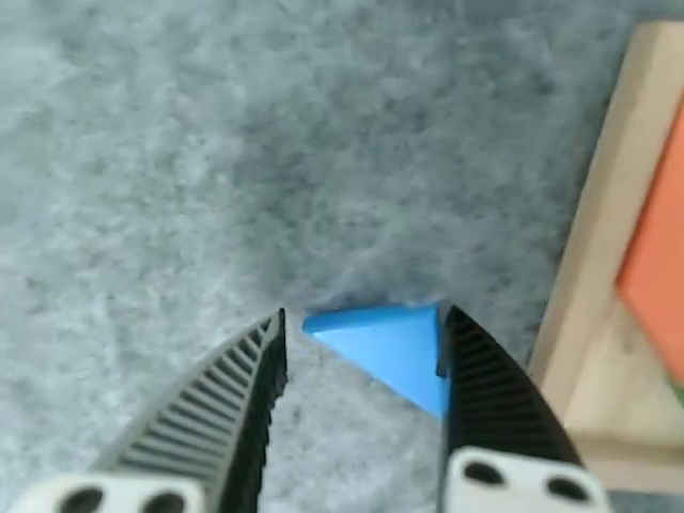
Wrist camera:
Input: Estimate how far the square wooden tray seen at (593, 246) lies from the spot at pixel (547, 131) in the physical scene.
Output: Approx. 29 millimetres
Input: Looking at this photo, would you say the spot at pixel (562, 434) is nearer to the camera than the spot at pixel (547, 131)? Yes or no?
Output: Yes
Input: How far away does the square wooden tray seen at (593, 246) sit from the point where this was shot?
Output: Approx. 113 millimetres
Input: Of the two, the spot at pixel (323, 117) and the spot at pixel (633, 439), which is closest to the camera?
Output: The spot at pixel (323, 117)
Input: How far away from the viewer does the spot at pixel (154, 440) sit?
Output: Approx. 82 millimetres
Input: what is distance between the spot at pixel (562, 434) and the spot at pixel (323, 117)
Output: Approx. 80 millimetres
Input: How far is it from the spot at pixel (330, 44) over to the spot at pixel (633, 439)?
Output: Approx. 138 millimetres
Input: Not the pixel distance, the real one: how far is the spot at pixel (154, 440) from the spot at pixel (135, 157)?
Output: Approx. 63 millimetres
